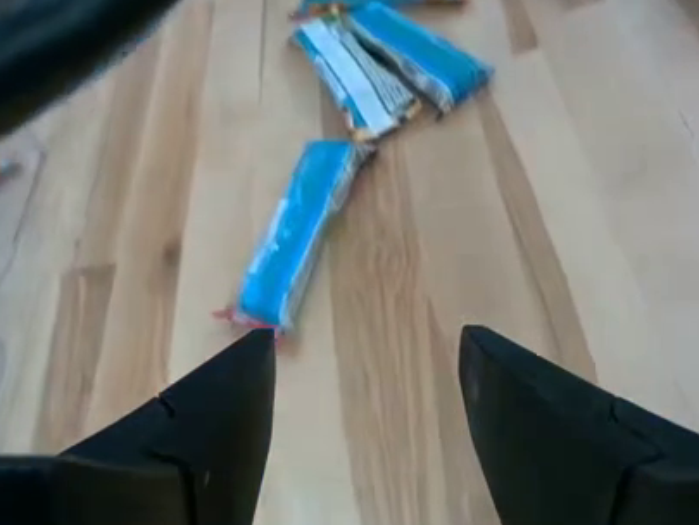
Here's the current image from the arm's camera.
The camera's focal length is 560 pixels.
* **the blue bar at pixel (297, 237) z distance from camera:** 27.9 centimeters.
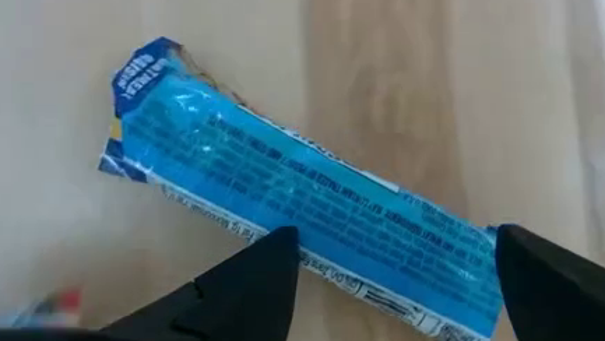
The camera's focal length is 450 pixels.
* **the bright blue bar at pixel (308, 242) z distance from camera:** 11.1 centimeters.
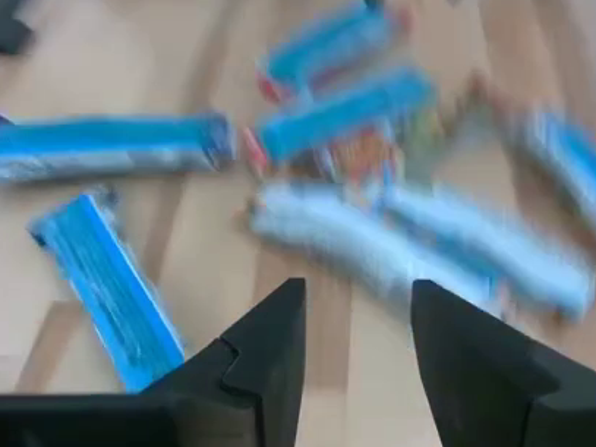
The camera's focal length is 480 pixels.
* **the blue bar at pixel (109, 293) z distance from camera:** 19.7 centimeters.
